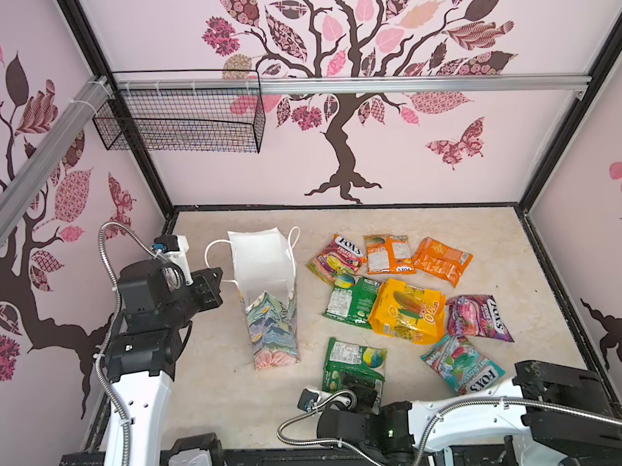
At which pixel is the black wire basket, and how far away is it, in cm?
(215, 117), 81.0 cm
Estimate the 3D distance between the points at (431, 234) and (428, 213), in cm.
9.2
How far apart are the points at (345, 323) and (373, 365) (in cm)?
12.9
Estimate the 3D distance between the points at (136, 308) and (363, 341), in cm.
56.4
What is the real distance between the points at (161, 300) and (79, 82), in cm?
62.2
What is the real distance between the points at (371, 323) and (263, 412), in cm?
32.2
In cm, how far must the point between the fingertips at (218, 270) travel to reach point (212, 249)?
5.6
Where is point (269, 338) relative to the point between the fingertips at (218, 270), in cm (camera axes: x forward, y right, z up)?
7.9, 8.7, -15.3
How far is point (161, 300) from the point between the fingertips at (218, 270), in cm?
19.8
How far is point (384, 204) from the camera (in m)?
1.26
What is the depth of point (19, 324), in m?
0.68
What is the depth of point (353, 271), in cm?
104.5
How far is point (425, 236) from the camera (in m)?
1.16
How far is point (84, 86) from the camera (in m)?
0.85
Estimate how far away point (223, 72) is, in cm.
93.0
